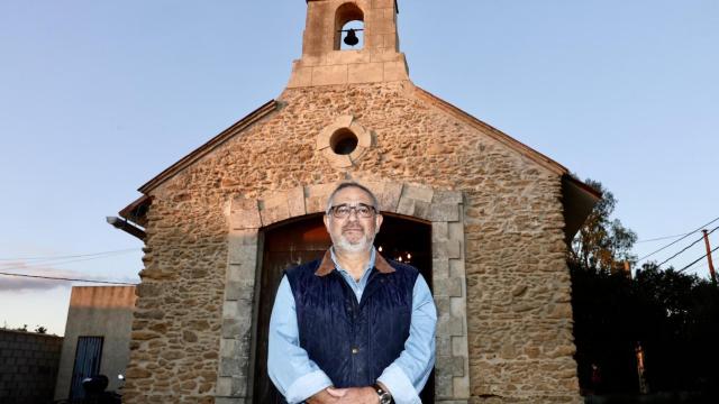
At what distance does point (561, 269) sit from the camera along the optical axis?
689cm

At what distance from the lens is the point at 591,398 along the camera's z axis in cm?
1192

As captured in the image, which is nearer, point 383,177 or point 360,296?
point 360,296

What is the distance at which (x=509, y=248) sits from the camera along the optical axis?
7.11 m

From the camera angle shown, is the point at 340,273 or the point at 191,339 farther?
the point at 191,339

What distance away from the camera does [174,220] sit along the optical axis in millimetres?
8039

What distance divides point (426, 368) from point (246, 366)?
532cm

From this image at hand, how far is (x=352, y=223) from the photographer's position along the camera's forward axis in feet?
7.88

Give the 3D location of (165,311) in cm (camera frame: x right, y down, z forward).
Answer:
(-272, 154, 752)

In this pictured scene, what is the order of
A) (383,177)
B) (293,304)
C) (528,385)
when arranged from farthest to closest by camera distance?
1. (383,177)
2. (528,385)
3. (293,304)

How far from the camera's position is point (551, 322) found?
671cm

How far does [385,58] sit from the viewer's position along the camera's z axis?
27.9 ft

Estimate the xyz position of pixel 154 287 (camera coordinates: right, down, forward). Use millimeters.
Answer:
(-2935, 1230, 7668)

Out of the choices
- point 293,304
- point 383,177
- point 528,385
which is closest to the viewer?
point 293,304

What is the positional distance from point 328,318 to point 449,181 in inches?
220

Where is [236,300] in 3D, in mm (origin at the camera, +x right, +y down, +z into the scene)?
(-1687, 1348, 7348)

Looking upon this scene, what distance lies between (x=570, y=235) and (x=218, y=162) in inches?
261

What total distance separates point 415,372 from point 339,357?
307 millimetres

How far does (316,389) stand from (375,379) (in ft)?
0.81

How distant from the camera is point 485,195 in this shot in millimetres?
7441

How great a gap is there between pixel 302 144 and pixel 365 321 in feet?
20.2

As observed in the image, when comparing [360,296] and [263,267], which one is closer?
[360,296]

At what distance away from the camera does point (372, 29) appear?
879cm
